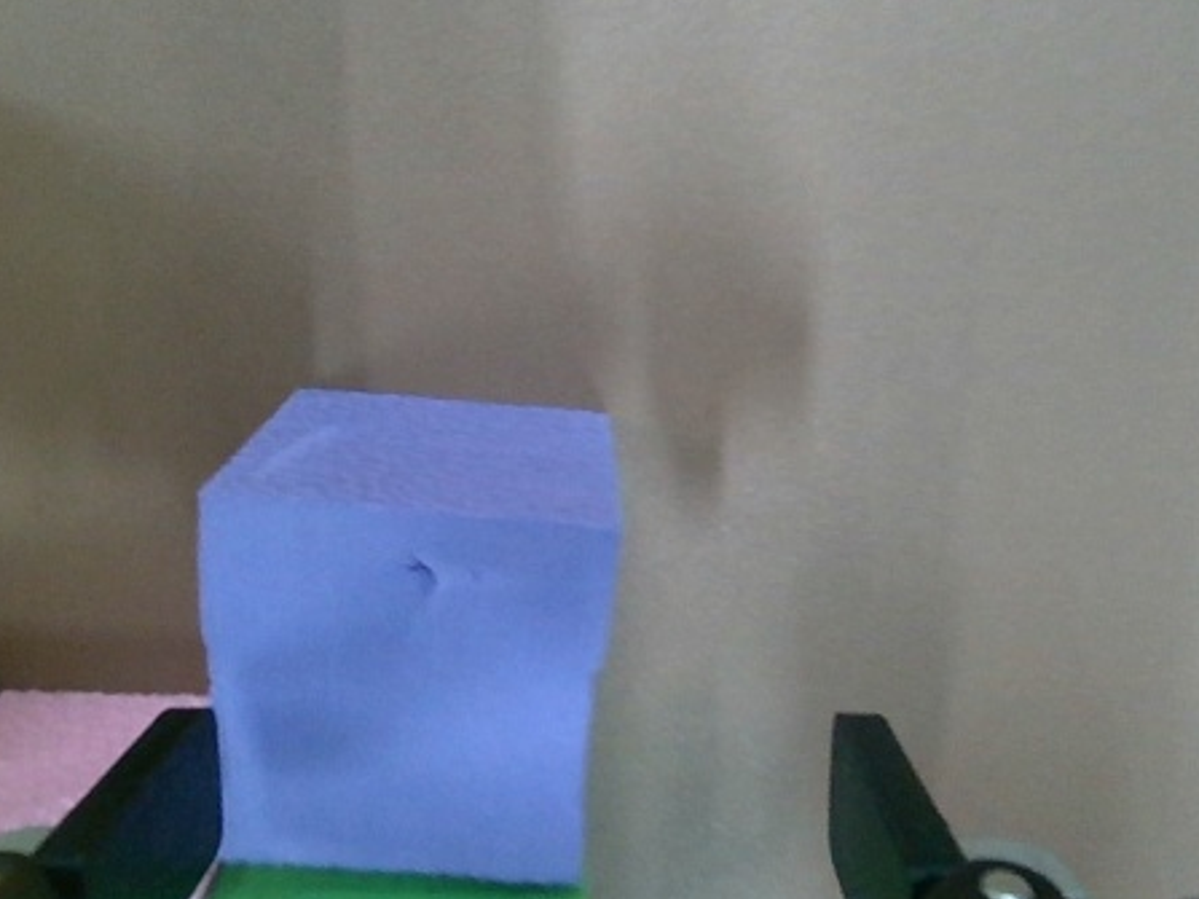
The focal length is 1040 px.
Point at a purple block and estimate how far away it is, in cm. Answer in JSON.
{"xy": [411, 554], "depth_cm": 13.9}
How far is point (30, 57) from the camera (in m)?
0.18
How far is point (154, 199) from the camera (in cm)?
19.1
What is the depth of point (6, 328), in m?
0.20
